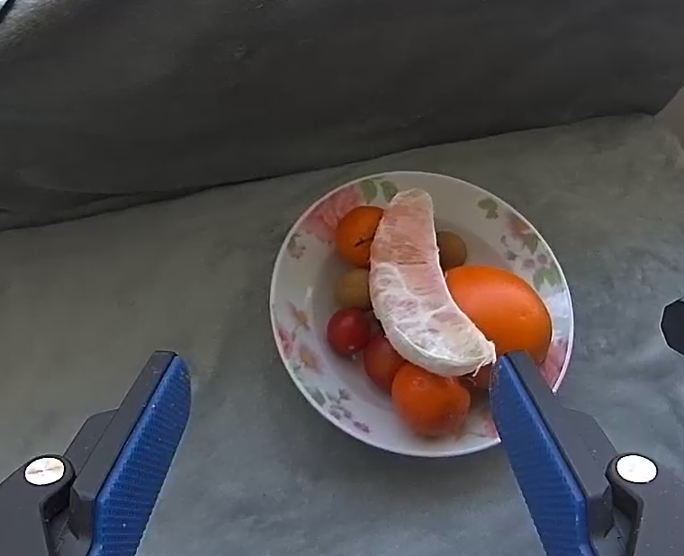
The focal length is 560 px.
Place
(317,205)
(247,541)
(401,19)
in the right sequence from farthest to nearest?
(317,205)
(401,19)
(247,541)

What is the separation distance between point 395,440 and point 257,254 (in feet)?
0.484

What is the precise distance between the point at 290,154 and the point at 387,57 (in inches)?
3.72

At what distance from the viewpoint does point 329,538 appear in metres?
0.276

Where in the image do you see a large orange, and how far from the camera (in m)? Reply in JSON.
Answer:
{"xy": [503, 306], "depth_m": 0.282}

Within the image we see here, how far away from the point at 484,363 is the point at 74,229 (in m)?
0.273

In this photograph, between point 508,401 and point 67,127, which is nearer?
point 508,401

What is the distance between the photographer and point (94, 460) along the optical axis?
79mm

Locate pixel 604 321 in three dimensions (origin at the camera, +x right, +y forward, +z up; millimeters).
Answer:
(181, 356, -34)

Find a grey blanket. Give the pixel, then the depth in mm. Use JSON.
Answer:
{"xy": [9, 337], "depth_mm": 304}

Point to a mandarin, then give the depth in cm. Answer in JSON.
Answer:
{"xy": [427, 399], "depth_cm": 26.7}

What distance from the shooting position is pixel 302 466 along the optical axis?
0.965 feet

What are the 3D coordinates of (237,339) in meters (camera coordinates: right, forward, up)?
(-0.062, 0.325, -0.037)

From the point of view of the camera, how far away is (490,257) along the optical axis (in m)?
0.354

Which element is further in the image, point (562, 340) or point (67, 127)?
point (562, 340)

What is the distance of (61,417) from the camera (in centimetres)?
28.8

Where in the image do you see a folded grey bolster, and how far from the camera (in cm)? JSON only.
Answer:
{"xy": [261, 31], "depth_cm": 26.1}

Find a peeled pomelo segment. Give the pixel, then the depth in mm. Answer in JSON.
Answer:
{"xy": [418, 288], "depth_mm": 282}

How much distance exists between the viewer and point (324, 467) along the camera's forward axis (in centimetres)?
29.5

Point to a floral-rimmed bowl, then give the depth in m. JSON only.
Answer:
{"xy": [301, 283], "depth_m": 0.321}

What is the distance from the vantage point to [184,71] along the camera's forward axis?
0.859ft

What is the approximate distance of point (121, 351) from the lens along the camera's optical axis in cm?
31.2
